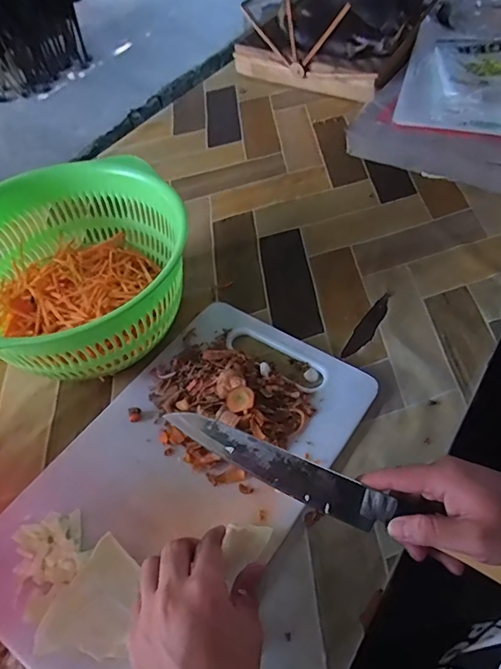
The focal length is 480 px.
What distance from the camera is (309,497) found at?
1.142 ft

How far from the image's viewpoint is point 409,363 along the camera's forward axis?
0.451m

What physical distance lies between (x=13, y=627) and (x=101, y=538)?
78 mm

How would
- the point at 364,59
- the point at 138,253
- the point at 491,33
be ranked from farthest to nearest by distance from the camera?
the point at 364,59 → the point at 491,33 → the point at 138,253

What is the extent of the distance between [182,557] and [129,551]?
73mm

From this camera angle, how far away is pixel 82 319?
0.464 metres

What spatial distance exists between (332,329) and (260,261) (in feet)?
0.423

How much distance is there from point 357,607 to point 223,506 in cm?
12.4

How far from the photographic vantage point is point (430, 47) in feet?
2.476

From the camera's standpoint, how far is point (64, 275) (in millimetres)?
491

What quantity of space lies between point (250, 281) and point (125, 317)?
187 mm

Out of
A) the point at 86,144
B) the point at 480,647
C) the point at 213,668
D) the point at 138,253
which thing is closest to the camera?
the point at 213,668

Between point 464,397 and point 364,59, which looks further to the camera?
point 364,59

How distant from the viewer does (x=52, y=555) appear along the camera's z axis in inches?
14.41

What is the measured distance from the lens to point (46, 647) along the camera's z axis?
0.324 metres

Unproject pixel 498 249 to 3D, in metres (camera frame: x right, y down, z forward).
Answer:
(0.290, -0.098, 0.546)

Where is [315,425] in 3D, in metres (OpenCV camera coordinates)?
(0.058, 0.080, 0.420)

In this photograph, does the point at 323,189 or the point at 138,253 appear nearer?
the point at 138,253

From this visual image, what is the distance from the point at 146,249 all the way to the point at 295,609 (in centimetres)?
37.7

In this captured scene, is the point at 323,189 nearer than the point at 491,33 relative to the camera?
Yes

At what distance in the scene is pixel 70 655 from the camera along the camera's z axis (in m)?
0.325

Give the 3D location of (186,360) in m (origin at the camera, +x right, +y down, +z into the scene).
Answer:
(-0.059, 0.026, 0.467)

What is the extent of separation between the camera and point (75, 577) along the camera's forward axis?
348 mm
